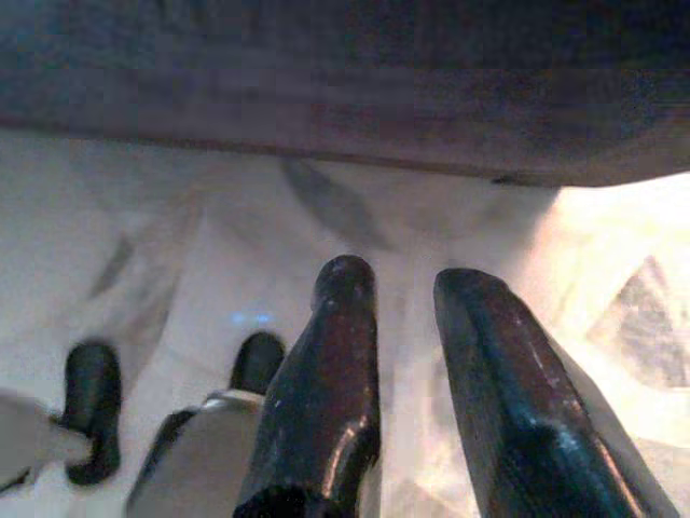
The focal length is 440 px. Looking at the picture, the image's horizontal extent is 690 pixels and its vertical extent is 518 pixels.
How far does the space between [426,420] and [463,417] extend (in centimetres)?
61.8

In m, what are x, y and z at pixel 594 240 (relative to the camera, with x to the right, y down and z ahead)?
(0.402, -0.024, 0.701)

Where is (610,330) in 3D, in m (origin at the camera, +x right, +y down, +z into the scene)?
(0.423, 0.121, 0.692)

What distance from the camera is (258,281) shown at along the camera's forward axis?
0.65m

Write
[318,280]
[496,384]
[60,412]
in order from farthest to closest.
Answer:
[60,412] > [318,280] > [496,384]

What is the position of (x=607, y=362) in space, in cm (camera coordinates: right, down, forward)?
(41.5, 17.0, 68.8)

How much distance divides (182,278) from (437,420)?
1.415 feet

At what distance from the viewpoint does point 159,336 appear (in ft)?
2.06

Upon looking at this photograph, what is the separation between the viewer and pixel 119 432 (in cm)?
60.7

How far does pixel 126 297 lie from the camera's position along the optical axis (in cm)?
62.3

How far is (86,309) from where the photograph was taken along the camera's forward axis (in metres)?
0.61

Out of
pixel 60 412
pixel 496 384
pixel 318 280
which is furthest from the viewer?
pixel 60 412

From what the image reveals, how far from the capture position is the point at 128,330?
620 millimetres

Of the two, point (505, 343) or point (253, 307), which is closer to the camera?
point (505, 343)

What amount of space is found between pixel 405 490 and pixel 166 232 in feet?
1.69

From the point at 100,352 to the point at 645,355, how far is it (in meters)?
0.82

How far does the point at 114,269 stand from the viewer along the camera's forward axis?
24.56 inches

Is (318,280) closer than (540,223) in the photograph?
Yes

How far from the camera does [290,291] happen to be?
0.66 metres

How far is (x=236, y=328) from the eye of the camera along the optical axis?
0.64 meters

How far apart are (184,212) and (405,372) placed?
407 millimetres

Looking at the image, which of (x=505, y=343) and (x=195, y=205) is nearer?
(x=505, y=343)

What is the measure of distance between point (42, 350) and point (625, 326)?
87.6 centimetres
